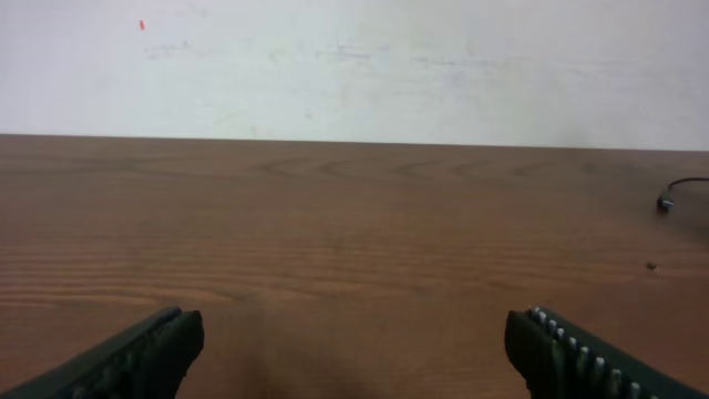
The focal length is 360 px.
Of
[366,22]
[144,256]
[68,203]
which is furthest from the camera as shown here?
[366,22]

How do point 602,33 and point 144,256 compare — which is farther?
point 602,33

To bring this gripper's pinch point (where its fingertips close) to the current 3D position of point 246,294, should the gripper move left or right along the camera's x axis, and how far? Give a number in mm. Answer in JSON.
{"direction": "left", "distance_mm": 97}

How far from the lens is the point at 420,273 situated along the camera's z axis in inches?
14.07

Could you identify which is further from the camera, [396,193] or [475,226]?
[396,193]

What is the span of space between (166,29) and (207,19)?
5.9cm

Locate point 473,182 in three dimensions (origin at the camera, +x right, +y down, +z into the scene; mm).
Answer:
(171, -26, 530)

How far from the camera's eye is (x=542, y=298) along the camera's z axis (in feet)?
1.11

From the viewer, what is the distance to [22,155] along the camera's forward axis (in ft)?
1.61

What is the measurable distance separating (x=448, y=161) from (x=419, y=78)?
0.14m

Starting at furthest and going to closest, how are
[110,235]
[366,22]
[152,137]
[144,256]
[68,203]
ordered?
[152,137], [366,22], [68,203], [110,235], [144,256]

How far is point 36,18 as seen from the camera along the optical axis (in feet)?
1.56

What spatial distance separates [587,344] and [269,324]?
25.8 cm

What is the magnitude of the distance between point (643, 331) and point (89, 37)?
734 millimetres

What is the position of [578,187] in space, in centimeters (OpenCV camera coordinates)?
(33.6, -1.9, 54.4)

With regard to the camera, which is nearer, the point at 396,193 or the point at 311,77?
the point at 396,193

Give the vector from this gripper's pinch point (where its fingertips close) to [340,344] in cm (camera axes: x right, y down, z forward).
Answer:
(-1.2, 7.9, 18.6)

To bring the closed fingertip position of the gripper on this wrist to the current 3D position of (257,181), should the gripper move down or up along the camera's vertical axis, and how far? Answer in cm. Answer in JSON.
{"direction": "up", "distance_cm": 5.9}

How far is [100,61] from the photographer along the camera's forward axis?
0.51 metres

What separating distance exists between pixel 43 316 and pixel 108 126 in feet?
1.23

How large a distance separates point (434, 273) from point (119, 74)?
523 mm

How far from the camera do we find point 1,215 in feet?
1.24

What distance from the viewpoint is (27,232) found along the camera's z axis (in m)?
0.36

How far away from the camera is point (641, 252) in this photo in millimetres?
417

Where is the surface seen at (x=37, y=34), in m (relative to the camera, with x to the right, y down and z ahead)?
(-0.436, -0.224, 0.485)

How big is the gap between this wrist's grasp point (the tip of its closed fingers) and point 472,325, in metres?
0.24

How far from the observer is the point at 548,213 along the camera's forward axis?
1.553 ft
